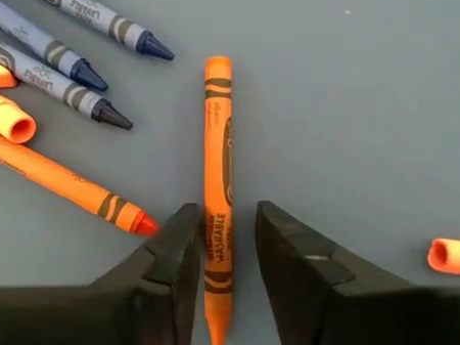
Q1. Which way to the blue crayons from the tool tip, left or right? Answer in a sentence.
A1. That's left.

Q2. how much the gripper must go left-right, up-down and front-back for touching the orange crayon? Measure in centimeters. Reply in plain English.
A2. 0.3 centimeters to the left, 1.6 centimeters up and 0.1 centimeters back from the fingertips.

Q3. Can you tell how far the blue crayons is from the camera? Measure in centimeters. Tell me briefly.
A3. Looks like 11.0 centimeters.

